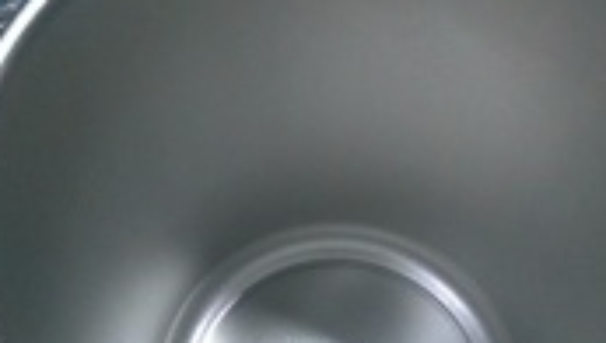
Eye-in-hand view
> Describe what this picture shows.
A blurry close-up of a smooth, dull grey surface that looks like metal, with a shiny curved edge in the top left corner and a shiny rounded ring at the bottom.
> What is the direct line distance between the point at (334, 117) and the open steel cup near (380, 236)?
0.023 m
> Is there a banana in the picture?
No, there is no banana in the picture.
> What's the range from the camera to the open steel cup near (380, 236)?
0.118 m
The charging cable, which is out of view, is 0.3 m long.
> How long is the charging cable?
The charging cable is 0.3 m long.
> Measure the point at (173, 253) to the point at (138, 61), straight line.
0.028 m
